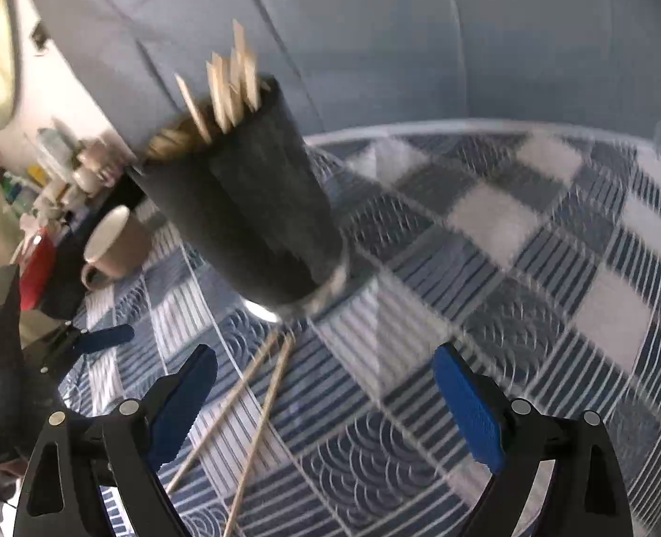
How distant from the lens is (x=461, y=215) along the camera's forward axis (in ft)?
0.811

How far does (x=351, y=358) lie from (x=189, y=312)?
18.2 centimetres

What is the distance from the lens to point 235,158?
12.9 centimetres

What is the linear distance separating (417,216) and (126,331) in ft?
0.958

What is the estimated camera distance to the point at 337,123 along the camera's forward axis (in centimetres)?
36.0

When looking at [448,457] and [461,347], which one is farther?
[461,347]

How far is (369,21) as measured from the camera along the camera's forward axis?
8.88 inches

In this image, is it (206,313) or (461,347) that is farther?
(206,313)

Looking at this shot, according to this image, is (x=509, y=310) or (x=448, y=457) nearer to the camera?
(x=448, y=457)

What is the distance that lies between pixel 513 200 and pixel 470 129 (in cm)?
13.6

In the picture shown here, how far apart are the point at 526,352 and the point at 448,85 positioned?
0.978 feet

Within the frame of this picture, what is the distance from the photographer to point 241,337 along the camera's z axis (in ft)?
0.800

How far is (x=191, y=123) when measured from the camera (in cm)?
17.8

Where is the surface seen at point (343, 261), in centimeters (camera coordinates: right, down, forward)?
(1.1, -0.6, 24.7)

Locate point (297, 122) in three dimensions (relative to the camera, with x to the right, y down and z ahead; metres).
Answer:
(-0.046, -0.204, 0.367)

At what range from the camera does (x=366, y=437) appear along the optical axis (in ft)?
0.559

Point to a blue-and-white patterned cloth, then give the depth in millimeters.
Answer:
(534, 247), 207 millimeters

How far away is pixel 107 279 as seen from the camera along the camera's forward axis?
368mm
